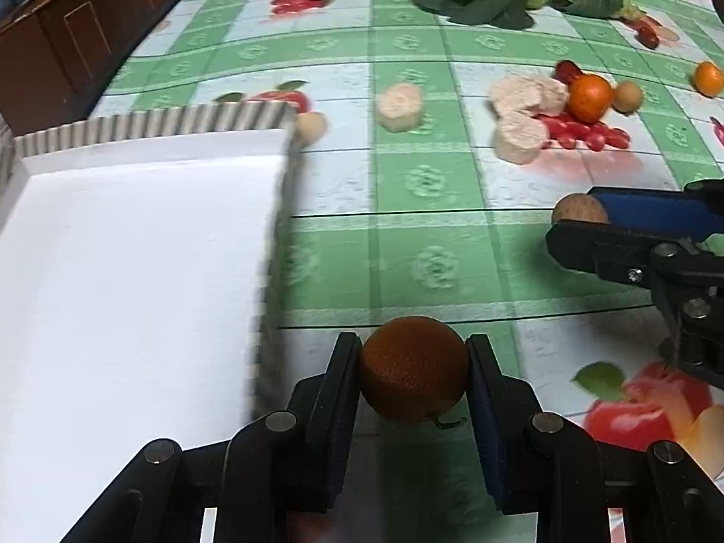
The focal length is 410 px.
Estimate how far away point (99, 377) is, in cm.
14.2
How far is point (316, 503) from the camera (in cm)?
6.8
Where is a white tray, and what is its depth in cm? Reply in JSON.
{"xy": [97, 318], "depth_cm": 15.7}
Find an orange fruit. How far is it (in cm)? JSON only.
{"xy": [590, 99], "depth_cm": 22.9}
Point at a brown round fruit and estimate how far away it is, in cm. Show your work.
Position in the image: (414, 359)
Opposite edges: (358, 369), (467, 369)
Apparent size = 467 - 358 = 109 px
Real size ≈ 3.0 cm
Depth = focal length * real size / apparent size = 410 * 3.0 / 109 = 11.3 cm
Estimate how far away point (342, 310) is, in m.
0.174
